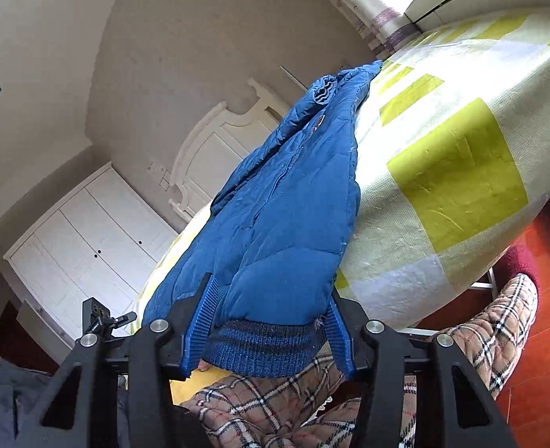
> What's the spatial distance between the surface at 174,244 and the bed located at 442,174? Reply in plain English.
The estimated distance from the bed located at 442,174 to the surface at 174,244 is 80.2 cm.
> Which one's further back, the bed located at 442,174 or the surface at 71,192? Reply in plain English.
Looking at the bed located at 442,174 and the surface at 71,192, the one further back is the surface at 71,192.
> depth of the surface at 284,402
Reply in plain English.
Measured from the camera, the surface at 284,402 is 31.7 cm away.
